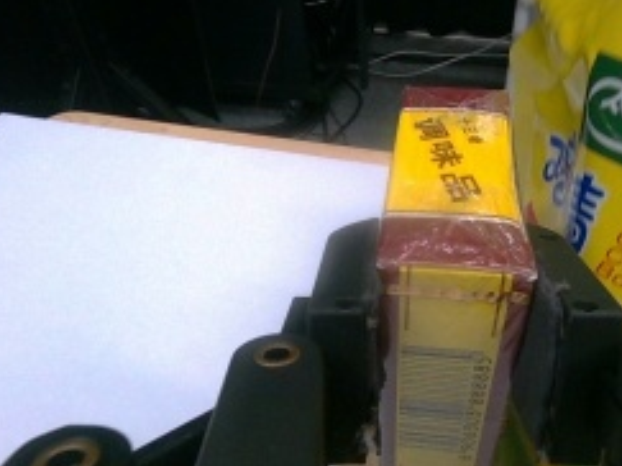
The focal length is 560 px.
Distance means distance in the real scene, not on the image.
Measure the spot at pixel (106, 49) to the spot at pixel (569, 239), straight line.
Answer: 143.2 centimeters
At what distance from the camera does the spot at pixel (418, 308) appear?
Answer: 8.3 centimeters
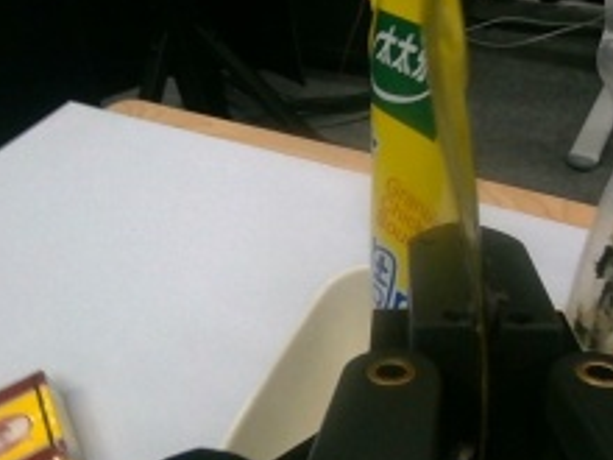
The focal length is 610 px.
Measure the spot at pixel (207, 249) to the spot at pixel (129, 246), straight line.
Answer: 5.6 centimeters
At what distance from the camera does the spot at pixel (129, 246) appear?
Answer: 43.6 centimeters
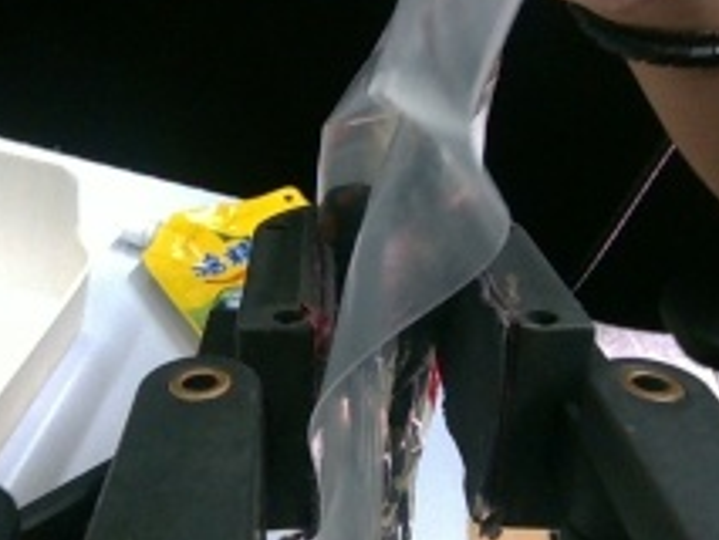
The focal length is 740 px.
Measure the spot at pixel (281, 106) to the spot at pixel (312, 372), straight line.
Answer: 91.3 centimeters
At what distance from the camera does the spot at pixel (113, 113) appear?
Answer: 99.9 centimeters
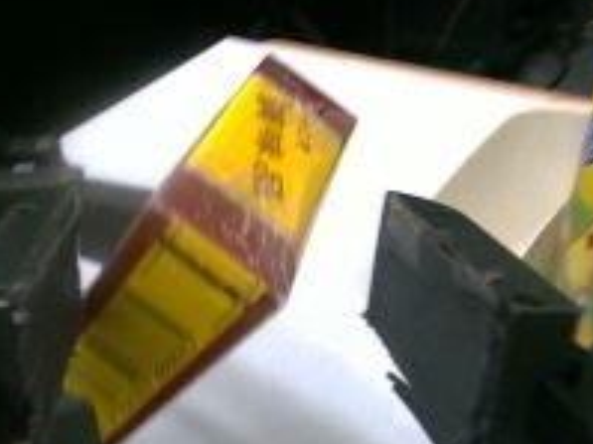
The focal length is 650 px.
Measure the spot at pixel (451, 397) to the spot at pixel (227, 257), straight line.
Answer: 3.2 centimeters
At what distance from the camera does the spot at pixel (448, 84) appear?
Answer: 56.8 centimeters
